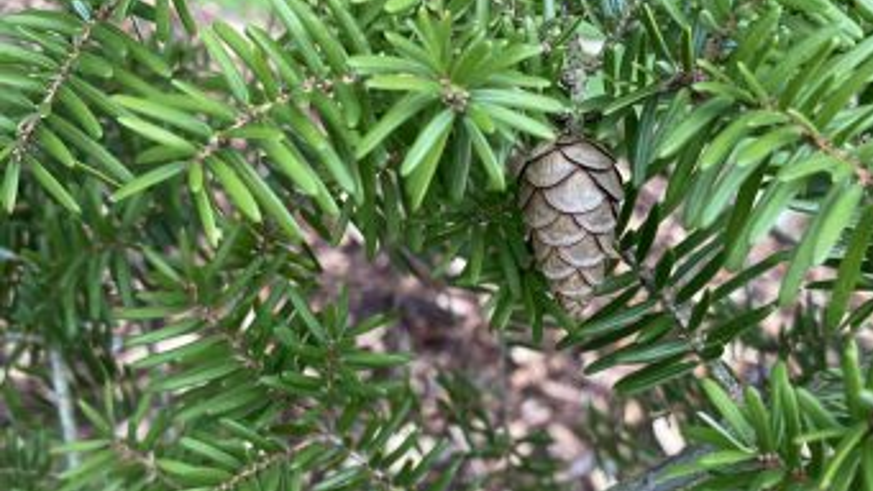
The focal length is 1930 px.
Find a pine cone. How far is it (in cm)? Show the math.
Pixel: (572, 216)
Edges: (567, 139), (574, 315)
Span in the image = √((574 - 567)² + (315 - 139)²) = 176 px
Real span ≈ 2.4 cm
Depth = focal length × real span / span in the image = 1930 × 2.4 / 176 = 26.3 cm
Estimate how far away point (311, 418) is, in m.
0.301
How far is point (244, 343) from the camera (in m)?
0.300
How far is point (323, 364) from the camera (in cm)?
29.8
